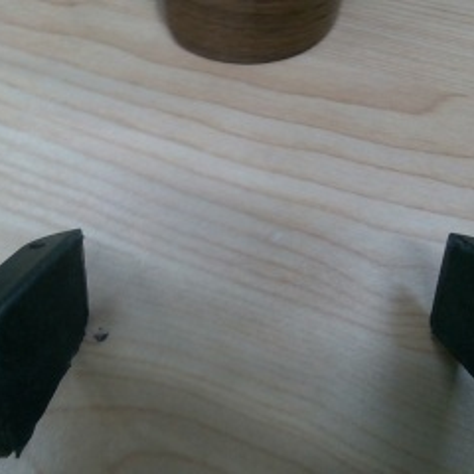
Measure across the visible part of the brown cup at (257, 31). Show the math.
Real size ~ 5.1 cm
Edges: (172, 31), (326, 31)
Size in the image = 326 - 172 = 154 px
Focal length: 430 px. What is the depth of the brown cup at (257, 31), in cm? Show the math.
Distance from the camera = focal length * real size / size in the image = 430 * 5.1 / 154 = 14.2 cm
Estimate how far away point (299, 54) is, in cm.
14.3
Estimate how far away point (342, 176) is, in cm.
12.0
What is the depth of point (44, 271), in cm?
7.2
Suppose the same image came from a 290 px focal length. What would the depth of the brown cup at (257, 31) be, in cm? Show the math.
Distance from the camera = focal length * real size / size in the image = 290 * 5.1 / 154 = 9.6 cm
